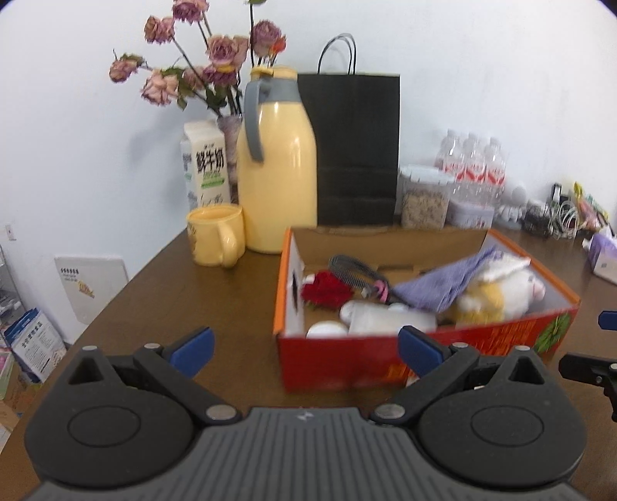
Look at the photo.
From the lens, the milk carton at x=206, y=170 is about 52.0 cm away.
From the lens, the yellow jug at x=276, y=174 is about 43.7 cm away.
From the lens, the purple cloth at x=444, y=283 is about 26.8 cm away.
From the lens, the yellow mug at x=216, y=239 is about 43.0 cm away.
